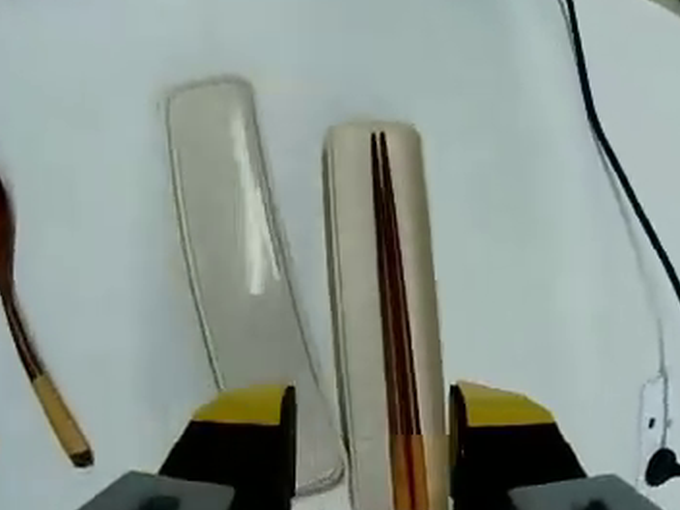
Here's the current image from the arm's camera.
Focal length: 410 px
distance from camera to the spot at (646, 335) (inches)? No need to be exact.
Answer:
about 10 inches
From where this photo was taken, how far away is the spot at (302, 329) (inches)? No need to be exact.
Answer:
about 8 inches
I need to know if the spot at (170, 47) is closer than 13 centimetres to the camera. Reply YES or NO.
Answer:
NO
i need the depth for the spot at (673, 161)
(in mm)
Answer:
about 305 millimetres
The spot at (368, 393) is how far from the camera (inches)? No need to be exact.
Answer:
about 8 inches
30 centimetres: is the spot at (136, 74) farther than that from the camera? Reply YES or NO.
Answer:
NO
